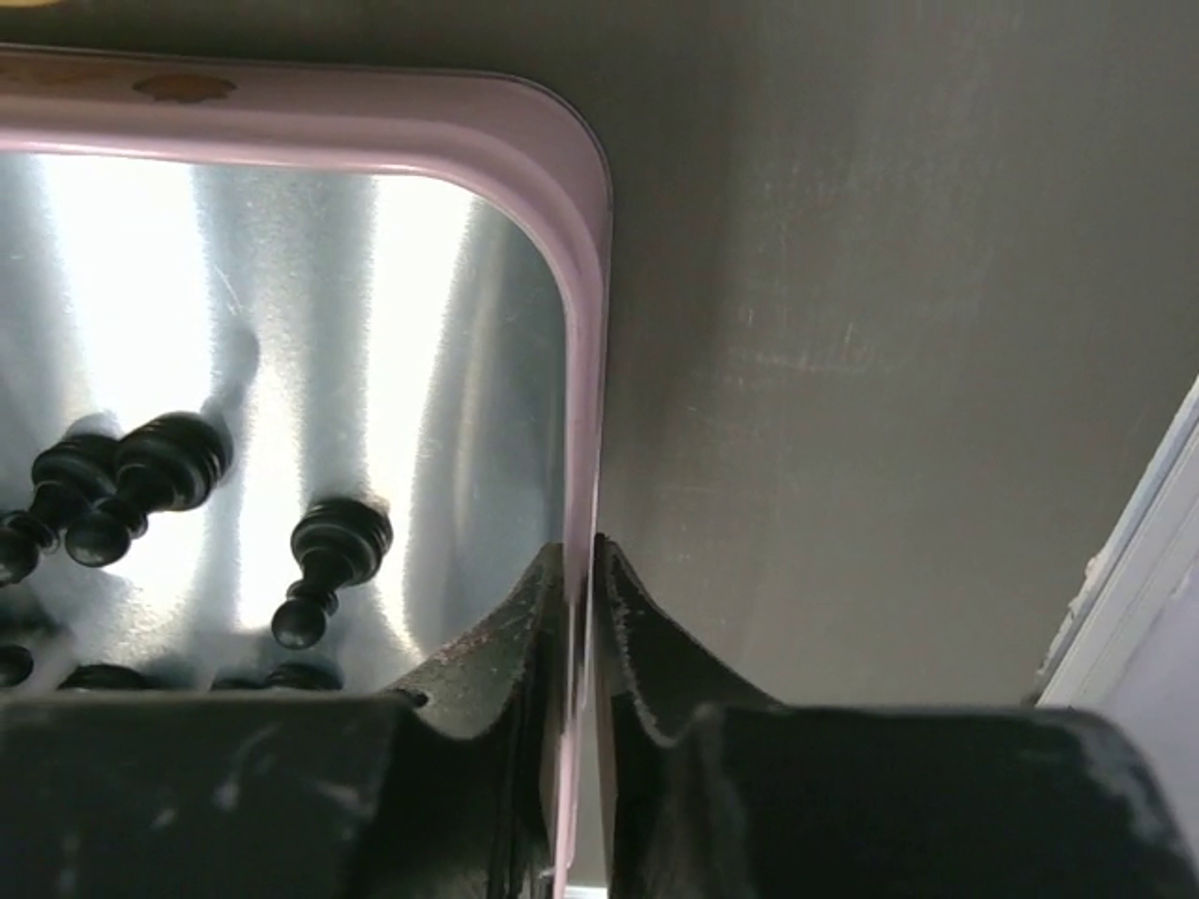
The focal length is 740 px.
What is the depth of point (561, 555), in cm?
13.0
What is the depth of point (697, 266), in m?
0.140
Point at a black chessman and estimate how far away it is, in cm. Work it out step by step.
Pixel: (343, 538)
Edges: (288, 647), (360, 503)
Size in pixels = √((360 - 288)² + (647 - 503)²) = 161 px
Actual size ≈ 3.4 cm
Distance from the camera = focal length · actual size / size in pixels = 740 · 3.4 / 161 = 15.6 cm
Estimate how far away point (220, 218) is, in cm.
12.8
